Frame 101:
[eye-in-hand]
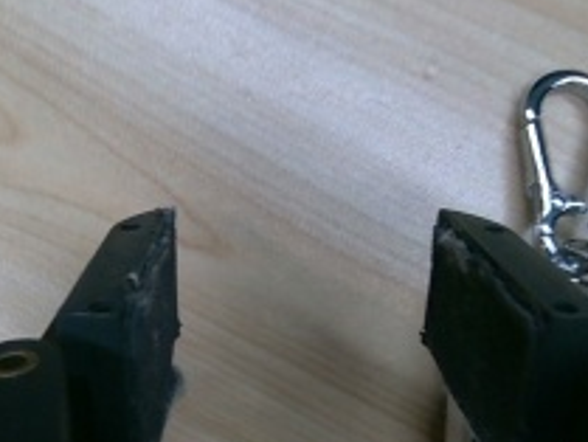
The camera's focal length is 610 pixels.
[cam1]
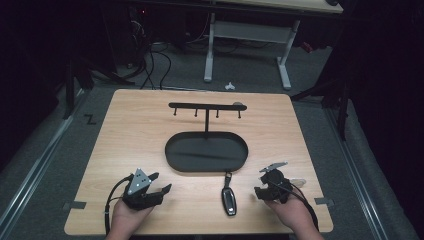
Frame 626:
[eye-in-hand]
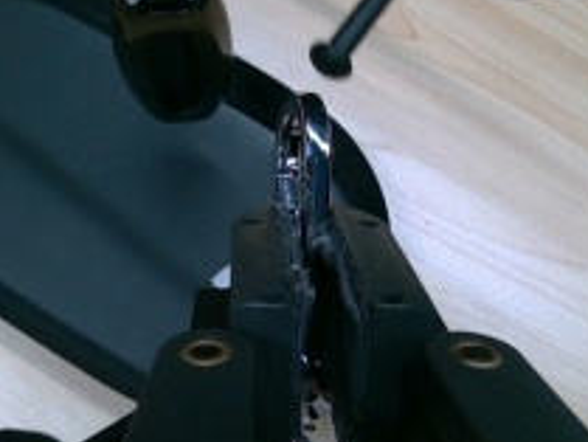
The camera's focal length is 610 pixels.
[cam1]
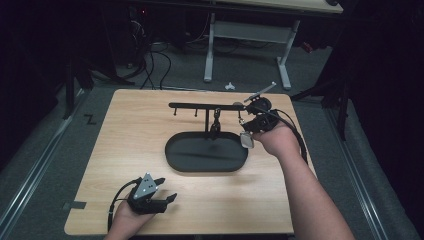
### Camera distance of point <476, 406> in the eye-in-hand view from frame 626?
64 mm.

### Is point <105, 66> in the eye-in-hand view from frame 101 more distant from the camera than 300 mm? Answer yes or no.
No.

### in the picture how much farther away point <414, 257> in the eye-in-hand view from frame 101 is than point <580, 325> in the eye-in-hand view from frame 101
63 mm.

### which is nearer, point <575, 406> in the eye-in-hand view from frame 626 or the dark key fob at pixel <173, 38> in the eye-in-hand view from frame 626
The dark key fob at pixel <173, 38> in the eye-in-hand view from frame 626.

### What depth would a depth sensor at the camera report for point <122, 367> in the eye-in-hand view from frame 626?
276 mm.

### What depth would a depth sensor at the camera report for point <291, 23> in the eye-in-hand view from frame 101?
138 mm.

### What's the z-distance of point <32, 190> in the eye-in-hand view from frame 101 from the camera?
124 mm.

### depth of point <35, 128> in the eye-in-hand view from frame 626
297 mm.

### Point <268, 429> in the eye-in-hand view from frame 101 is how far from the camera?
123 mm.

